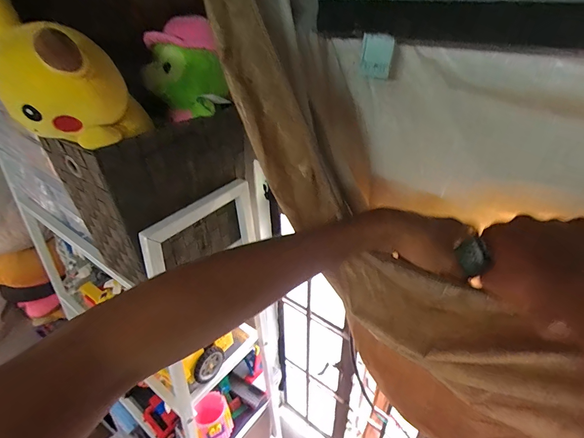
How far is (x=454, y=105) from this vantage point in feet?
1.440

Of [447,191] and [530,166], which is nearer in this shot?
[530,166]

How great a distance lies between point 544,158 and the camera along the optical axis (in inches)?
16.01

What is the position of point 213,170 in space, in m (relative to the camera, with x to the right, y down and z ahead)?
(-0.131, -0.081, 0.570)

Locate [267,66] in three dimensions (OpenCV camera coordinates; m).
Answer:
(-0.026, -0.160, 0.358)

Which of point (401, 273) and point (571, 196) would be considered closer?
point (401, 273)

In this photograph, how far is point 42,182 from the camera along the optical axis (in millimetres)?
717

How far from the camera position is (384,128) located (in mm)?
469

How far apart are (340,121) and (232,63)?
0.214 metres

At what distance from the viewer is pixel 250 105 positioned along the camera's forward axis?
35.3 centimetres

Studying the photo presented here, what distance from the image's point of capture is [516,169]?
0.426 m

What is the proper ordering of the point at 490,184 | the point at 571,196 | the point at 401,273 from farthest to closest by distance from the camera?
the point at 490,184
the point at 571,196
the point at 401,273

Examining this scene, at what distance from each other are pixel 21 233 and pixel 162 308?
120.5cm

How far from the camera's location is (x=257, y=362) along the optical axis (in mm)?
1067

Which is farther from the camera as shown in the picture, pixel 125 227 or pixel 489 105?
pixel 125 227

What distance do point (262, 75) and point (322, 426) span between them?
130.8 cm

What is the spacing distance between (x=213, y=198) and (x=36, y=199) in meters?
0.481

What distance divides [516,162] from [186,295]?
0.420 metres

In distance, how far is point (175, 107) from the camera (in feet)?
1.715

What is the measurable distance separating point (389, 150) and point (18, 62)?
433mm

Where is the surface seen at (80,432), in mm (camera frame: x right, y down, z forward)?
(-123, 124, 199)

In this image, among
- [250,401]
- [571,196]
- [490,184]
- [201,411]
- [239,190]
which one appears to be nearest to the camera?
[571,196]

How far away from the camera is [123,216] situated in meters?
0.487
